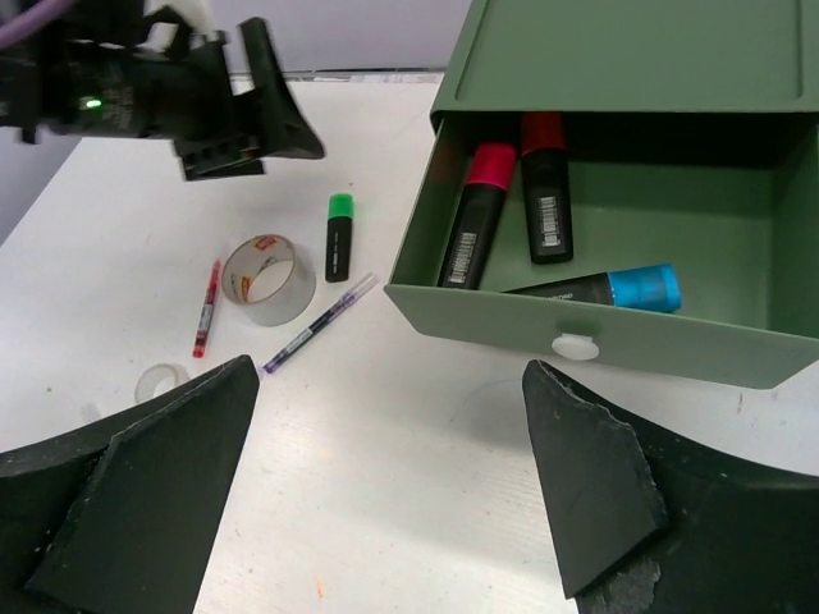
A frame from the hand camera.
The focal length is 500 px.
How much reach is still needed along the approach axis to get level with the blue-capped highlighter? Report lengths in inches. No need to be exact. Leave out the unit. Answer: 4
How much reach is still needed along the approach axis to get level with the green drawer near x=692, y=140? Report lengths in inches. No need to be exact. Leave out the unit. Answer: 8
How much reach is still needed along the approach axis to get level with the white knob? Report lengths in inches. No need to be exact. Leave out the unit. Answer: 2
